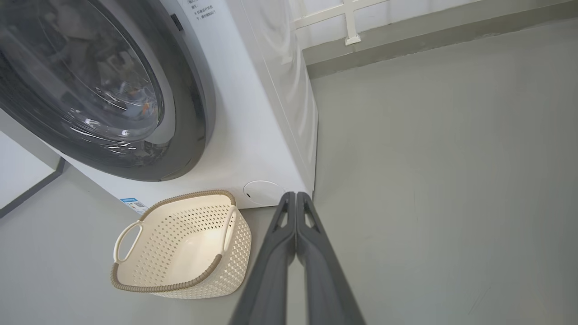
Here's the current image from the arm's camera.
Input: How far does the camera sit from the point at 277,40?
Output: Estimated at 42.1 centimeters.
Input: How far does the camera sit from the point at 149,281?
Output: Estimated at 48.7 centimeters.
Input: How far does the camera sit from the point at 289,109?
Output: Estimated at 44.0 centimeters.
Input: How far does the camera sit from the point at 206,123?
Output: Estimated at 32.9 centimeters.
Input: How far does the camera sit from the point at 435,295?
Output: Estimated at 32.9 centimeters.
